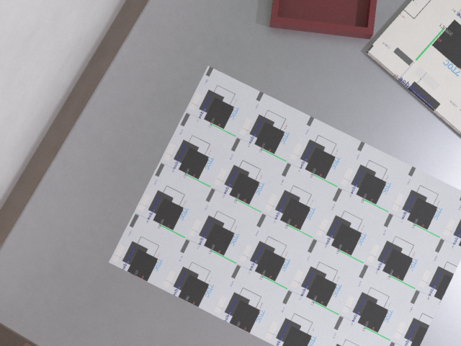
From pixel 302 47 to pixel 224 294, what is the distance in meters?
0.248

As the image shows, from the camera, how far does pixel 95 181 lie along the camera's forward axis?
93.7 centimetres

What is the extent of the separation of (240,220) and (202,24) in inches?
7.58

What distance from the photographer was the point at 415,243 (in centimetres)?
93.2

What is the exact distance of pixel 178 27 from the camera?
0.949m

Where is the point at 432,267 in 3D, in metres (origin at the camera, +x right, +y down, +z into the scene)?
(0.191, 0.090, 0.930)

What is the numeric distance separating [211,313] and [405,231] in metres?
0.199

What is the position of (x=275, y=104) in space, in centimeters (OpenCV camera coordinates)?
(4.3, -6.5, 94.3)

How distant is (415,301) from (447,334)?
0.140 feet

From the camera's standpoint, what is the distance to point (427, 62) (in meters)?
0.937

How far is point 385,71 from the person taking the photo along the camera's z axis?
37.24 inches

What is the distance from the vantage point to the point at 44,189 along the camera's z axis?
93.6 cm

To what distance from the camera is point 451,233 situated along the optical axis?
93.3 cm

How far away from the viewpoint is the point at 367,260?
0.931m

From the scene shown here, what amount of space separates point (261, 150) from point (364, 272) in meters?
0.152

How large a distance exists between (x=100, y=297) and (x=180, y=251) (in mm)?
86

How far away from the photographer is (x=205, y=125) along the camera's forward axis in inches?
37.05

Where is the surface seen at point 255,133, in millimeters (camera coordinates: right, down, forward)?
(24, -38, 941)
